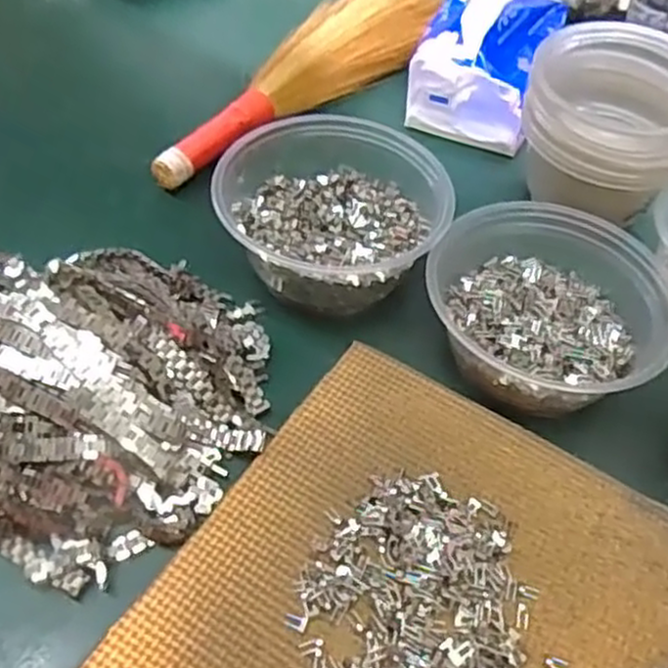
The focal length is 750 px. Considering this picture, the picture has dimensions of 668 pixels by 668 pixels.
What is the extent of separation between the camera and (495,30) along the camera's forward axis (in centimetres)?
54.9

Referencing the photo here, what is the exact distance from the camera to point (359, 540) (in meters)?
0.351

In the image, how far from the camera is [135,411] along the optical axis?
357mm

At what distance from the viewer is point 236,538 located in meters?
0.353

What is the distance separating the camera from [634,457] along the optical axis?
0.400 metres

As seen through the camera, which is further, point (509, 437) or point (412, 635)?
point (509, 437)

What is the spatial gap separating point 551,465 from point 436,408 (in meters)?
0.067

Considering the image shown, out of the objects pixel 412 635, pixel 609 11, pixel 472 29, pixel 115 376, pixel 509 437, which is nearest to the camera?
pixel 412 635

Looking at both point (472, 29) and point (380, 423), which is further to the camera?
point (472, 29)

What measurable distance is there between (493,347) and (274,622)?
17.6 cm

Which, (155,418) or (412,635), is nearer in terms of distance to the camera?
(412,635)

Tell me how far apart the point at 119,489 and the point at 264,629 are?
0.095m

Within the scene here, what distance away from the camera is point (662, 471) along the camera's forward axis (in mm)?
394

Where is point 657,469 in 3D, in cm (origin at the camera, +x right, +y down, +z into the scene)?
(17.4, 7.3, 39.5)

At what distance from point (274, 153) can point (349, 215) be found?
6.1 centimetres

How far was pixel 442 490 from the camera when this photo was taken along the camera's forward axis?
0.369m

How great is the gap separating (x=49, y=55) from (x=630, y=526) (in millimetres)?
548

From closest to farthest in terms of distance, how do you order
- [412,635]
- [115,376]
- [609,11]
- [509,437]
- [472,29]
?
1. [412,635]
2. [115,376]
3. [509,437]
4. [472,29]
5. [609,11]

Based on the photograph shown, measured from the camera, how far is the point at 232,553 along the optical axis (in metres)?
0.348

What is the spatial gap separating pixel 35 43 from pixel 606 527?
0.556 meters

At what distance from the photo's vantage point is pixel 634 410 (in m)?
0.400

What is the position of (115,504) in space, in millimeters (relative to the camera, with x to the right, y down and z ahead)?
(-102, 80, 360)

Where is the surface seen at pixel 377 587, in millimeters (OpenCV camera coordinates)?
(19, 114, 337)
